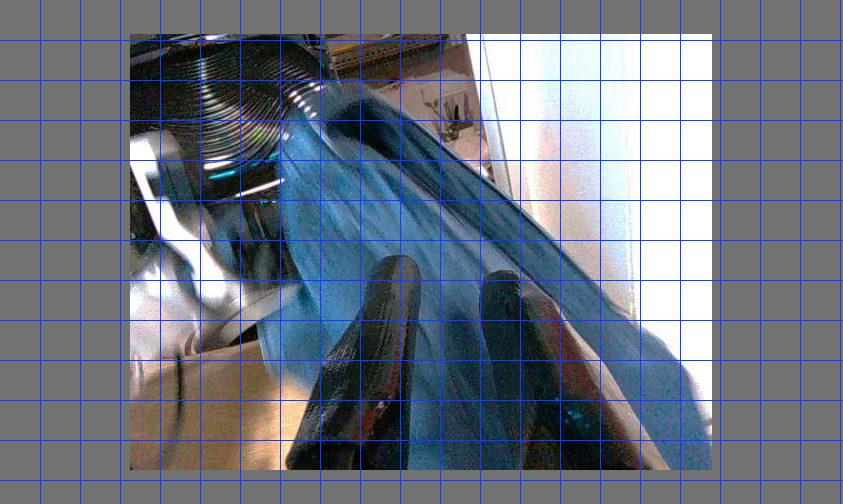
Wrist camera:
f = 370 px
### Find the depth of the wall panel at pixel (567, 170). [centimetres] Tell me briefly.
Its depth is about 30.0 cm.

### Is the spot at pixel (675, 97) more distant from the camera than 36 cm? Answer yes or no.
No.

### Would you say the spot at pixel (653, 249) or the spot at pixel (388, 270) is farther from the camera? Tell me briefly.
It would be the spot at pixel (653, 249).

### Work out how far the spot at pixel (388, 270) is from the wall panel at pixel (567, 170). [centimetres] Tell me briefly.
Close to 25.8 cm.

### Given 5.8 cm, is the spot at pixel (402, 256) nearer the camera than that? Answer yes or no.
No.

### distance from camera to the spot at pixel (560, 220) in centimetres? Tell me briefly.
I'd say 33.6 cm.

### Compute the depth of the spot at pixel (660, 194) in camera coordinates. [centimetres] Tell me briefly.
Depth: 23.5 cm.

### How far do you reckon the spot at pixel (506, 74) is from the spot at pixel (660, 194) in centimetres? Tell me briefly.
It comes to 16.5 cm.

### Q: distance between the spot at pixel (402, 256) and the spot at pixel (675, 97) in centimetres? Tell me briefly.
Close to 21.4 cm.

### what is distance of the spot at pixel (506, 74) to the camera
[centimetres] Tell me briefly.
The camera is 31.8 cm from the spot at pixel (506, 74).

